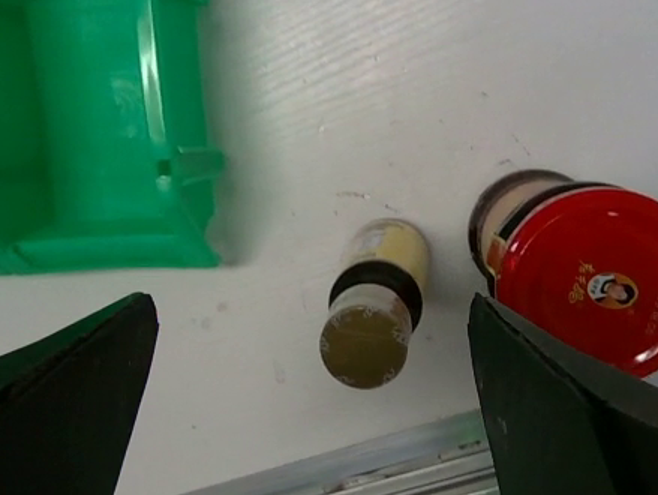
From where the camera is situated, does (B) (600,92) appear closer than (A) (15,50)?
Yes

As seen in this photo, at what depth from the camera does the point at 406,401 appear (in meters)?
0.345

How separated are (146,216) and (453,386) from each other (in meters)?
0.204

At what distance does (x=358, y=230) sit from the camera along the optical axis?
331mm

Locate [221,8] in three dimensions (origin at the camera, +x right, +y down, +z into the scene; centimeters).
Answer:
(-5.9, -13.1, 32.1)

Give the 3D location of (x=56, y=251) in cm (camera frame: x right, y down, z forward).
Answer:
(-14.5, 0.2, 31.2)

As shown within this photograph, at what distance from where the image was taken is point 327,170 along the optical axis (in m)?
0.328

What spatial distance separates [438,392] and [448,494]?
0.226 ft

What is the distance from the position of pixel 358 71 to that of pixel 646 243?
184 millimetres

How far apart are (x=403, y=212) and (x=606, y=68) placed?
12.8 cm

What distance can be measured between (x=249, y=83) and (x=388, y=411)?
206 mm

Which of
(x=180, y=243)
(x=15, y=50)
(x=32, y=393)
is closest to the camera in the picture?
(x=32, y=393)

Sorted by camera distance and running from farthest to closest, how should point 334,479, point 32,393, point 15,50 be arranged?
point 334,479
point 15,50
point 32,393

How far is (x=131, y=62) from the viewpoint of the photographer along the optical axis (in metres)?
0.331

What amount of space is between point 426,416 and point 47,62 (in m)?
0.301

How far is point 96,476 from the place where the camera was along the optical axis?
0.114m

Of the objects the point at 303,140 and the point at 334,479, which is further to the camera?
the point at 334,479

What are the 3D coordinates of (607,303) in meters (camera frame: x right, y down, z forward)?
(0.090, 0.018, 0.186)

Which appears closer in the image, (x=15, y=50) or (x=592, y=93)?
(x=592, y=93)

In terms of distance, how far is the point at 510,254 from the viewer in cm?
19.0

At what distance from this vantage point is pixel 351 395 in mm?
350

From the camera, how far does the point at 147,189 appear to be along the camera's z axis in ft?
1.123

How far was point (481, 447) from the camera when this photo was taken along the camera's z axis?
34.8 cm
